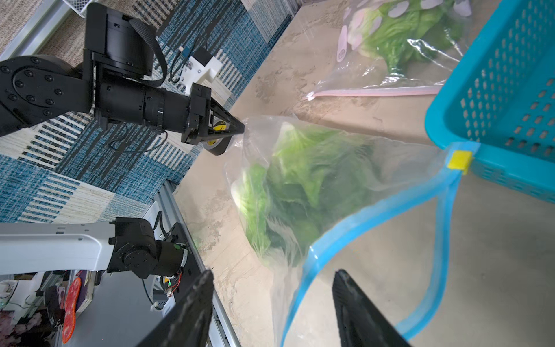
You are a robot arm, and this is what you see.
1. By how much, and which way, is the bag @ [401, 46] off to the side of the gripper? No need to be exact.
Maybe 7 inches to the right.
2. Vertical offset of the bag @ [401, 46] w.r.t. gripper axis, end-effector frame. No need to be exact.
Just 4 inches up.
3. how far forward must the claw go to be level with the bag @ [401, 46]
No need to be exact.
About 10 inches along the axis.
